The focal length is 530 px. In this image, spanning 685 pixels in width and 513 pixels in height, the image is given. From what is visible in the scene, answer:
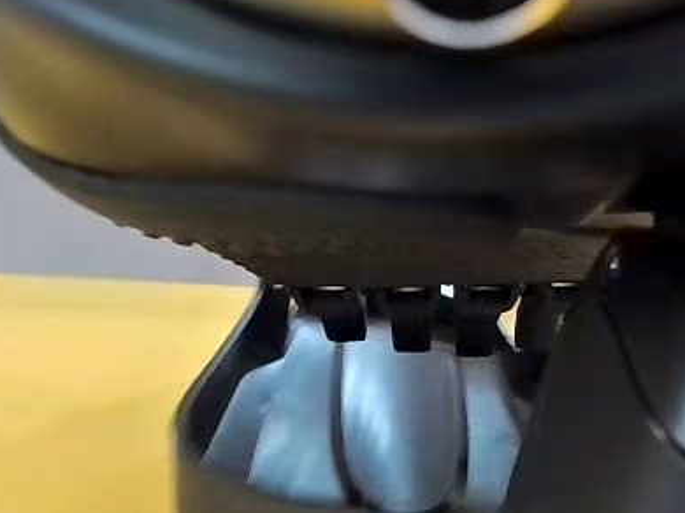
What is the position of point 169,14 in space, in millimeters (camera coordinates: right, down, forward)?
(-15, -21, 54)

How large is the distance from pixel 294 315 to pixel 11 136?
0.117m

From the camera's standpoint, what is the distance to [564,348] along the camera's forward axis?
6.2 centimetres

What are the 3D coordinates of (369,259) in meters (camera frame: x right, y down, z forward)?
(0.004, 0.001, 0.084)

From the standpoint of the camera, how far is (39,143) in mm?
72

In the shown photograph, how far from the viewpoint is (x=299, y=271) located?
0.307 feet

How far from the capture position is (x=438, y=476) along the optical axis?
13.6 centimetres

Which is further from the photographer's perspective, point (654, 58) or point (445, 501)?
point (445, 501)

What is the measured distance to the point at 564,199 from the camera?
0.059m

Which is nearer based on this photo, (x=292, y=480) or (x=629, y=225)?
(x=629, y=225)

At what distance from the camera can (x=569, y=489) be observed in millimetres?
56

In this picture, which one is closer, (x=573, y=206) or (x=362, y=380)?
(x=573, y=206)

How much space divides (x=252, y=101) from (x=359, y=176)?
0.013m

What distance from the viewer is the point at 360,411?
14.9 centimetres

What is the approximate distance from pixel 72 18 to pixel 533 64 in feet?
0.134

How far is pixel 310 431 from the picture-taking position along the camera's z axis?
0.487 ft

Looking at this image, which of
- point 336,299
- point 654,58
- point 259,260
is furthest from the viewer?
point 336,299

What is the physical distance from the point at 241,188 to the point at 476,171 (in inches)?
1.07

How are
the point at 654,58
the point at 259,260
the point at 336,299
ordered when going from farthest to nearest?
the point at 336,299
the point at 259,260
the point at 654,58

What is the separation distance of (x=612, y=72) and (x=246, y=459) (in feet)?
0.434

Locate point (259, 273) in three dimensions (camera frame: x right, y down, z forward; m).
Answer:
(-0.014, 0.003, 0.098)

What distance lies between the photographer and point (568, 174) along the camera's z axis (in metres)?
0.055
